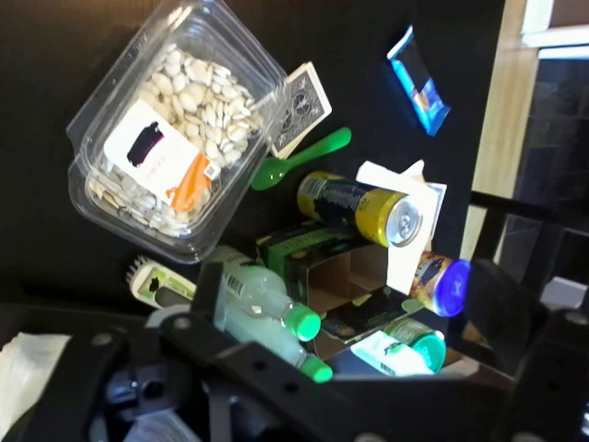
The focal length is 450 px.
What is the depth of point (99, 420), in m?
0.08
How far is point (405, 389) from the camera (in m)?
0.09
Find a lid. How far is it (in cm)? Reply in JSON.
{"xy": [302, 320], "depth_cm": 38.4}
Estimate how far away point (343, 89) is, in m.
0.55
